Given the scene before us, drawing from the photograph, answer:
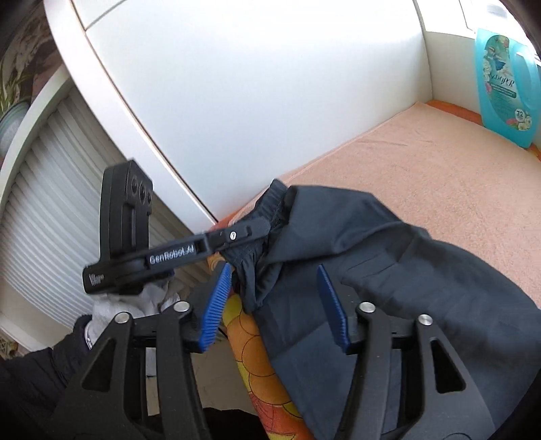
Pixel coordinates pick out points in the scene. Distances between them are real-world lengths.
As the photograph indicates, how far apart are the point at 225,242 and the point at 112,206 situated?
88 mm

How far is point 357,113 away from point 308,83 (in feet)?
0.326

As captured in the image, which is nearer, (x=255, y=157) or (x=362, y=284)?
(x=362, y=284)

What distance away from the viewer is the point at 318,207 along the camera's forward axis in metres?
0.189

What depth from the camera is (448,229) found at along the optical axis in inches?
6.04

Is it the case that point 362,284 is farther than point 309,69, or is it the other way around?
point 309,69

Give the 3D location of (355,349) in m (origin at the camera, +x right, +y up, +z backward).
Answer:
(0.032, -0.052, -0.063)

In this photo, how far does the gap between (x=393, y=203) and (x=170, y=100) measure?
10.70 inches

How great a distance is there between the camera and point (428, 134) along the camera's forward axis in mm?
260

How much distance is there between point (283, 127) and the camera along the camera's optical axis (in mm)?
255

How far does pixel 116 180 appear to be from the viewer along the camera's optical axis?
4.22 inches

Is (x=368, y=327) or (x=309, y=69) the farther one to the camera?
(x=309, y=69)

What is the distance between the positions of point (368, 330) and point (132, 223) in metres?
0.157

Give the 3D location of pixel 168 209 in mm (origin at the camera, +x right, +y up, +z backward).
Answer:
(-146, 7, -272)

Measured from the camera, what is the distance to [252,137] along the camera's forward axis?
0.248 meters

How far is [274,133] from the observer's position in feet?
0.837

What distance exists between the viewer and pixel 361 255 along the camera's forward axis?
0.527ft

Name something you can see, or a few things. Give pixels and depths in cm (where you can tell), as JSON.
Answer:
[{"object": "dark pants", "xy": [388, 257], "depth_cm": 15.2}, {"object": "white shutter", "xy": [50, 203]}, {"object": "pale pink towel", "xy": [423, 162], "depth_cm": 22.7}, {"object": "waistband", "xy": [266, 209]}]
